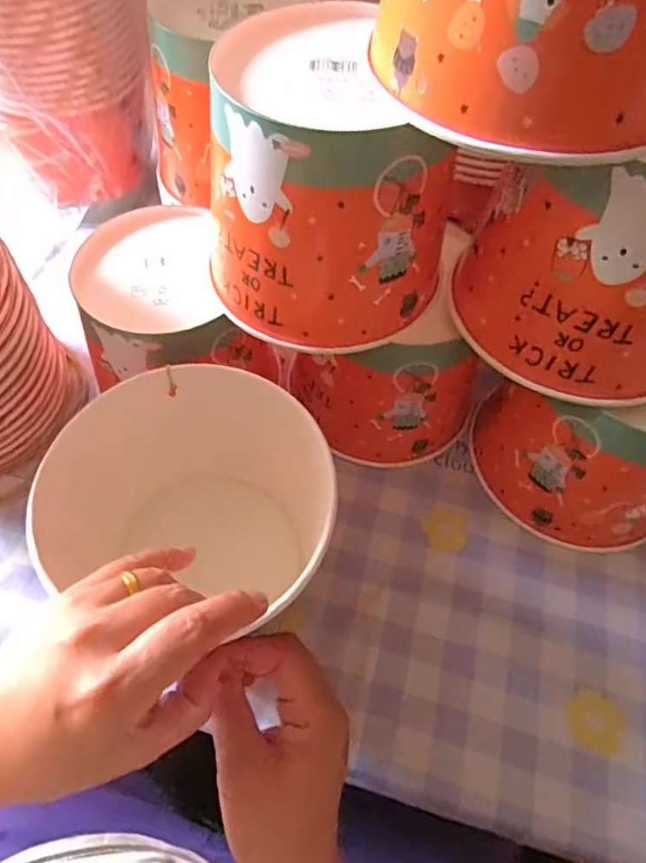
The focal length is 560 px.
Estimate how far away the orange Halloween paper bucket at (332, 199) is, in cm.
33.4
